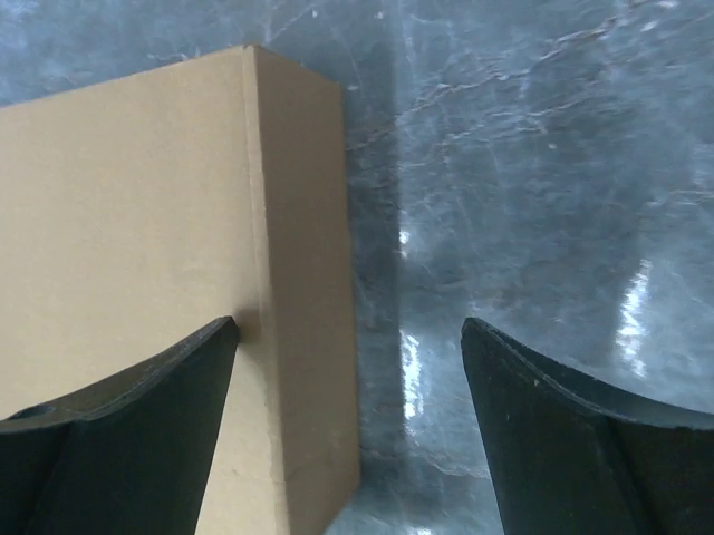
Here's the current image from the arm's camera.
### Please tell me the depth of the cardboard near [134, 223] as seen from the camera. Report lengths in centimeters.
16.1cm

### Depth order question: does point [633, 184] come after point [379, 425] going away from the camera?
nope

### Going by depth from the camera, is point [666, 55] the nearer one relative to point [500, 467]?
nope

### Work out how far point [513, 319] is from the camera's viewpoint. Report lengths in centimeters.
16.7cm

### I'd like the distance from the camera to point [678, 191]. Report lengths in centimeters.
13.9cm

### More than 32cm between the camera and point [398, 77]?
nope

